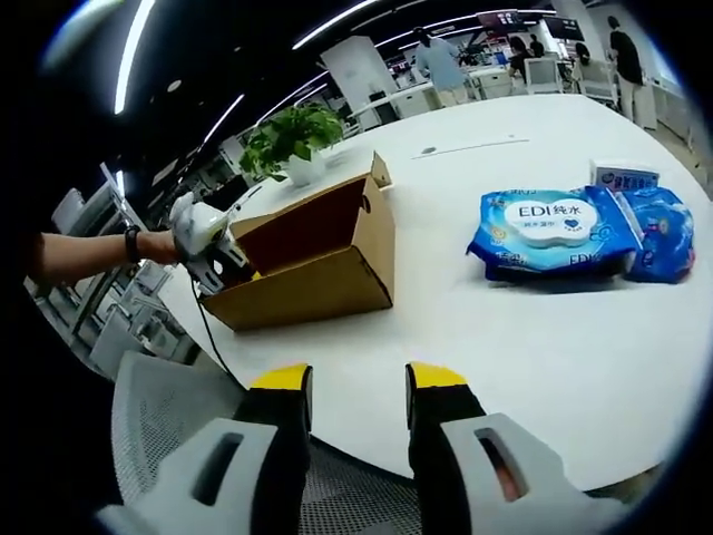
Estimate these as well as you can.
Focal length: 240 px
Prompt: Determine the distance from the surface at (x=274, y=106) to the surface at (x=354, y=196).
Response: 6040 mm

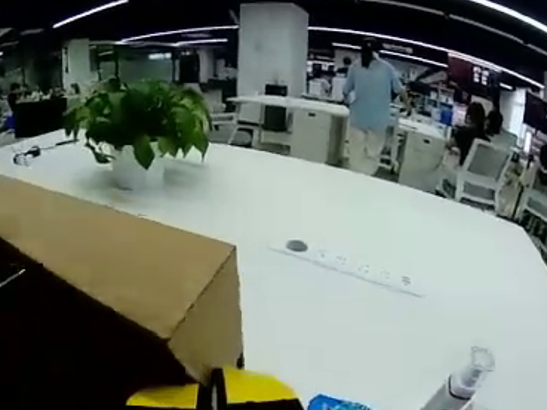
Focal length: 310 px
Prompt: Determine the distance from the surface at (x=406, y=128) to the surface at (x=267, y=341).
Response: 2811 mm

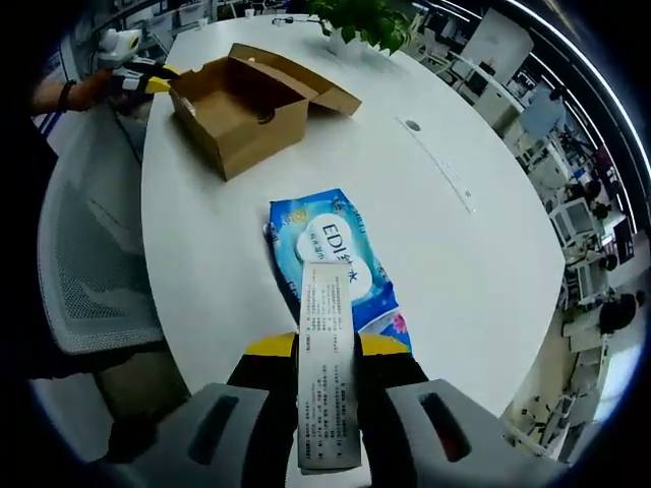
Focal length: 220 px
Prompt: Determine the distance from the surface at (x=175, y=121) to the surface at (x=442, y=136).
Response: 655 mm

